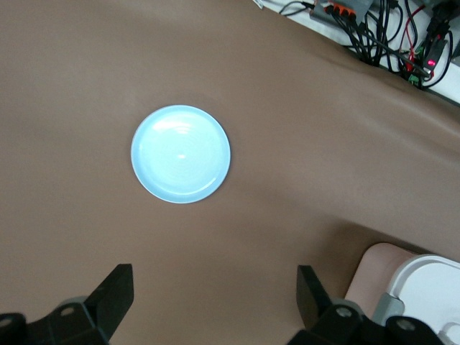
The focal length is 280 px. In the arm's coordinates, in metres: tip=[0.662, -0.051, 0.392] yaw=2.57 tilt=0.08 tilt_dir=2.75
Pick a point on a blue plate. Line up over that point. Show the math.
Blue plate: at (181, 154)
Spot straight below the gripper: (211, 193)
Gap right in the image ~ -0.054 m
Gap up in the image ~ 0.078 m
Image right, in the arm's axes = (cos(yaw), sin(yaw)) = (cos(2.57), sin(2.57)) = (-0.841, 0.541)
Image up, in the arm's axes = (-sin(yaw), cos(yaw)) = (-0.541, -0.841)
Move = gap right * image right + gap up * image up = -0.054 * (-0.841, 0.541) + 0.078 * (-0.541, -0.841) = (0.003, -0.095) m
Target = tip + move = (0.662, -0.051) + (0.003, -0.095) = (0.665, -0.146) m
Length of the move = sqrt(0.003**2 + (-0.095)**2) = 0.095 m
Lined up before the move (within 0.02 m)? 0.095 >= 0.02, so no
